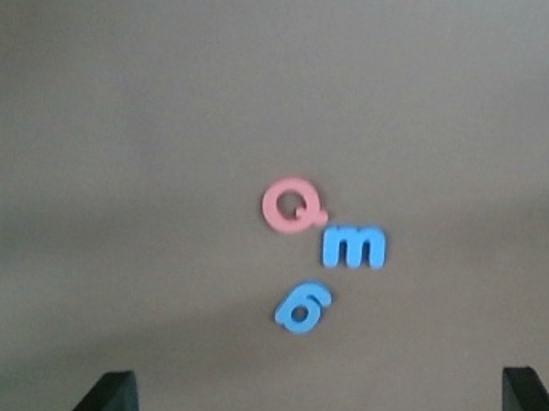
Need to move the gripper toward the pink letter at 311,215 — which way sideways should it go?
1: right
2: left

2

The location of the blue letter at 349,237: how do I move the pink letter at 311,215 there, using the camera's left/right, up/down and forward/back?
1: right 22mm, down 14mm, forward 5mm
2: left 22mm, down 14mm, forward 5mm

1

